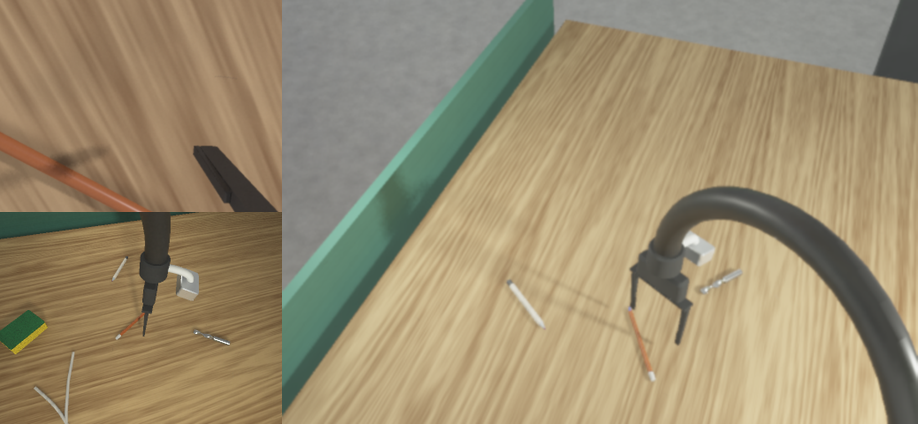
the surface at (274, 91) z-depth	0.168 m
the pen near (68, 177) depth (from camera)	0.160 m
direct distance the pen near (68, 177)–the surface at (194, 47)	0.083 m
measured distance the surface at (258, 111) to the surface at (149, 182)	0.062 m
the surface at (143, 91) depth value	0.158 m
